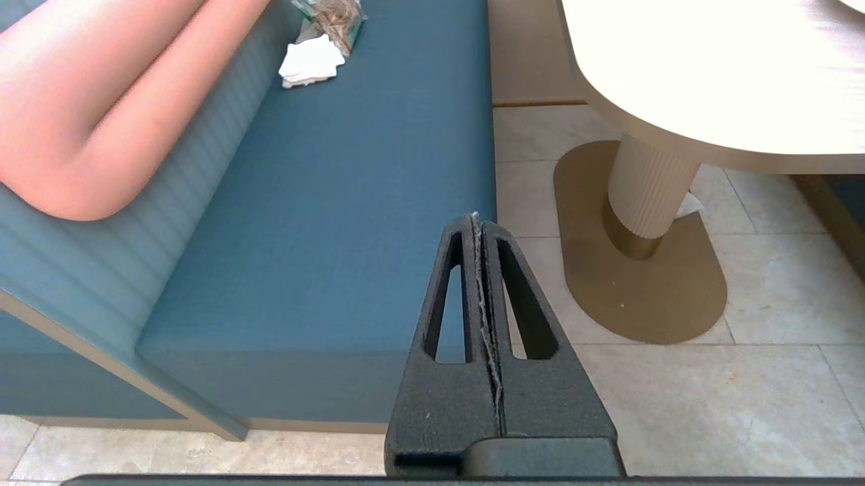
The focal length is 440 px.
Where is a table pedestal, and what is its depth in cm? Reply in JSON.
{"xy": [644, 275], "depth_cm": 106.6}
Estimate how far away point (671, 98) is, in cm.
34.8
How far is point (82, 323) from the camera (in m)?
0.52
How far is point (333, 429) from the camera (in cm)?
88.4
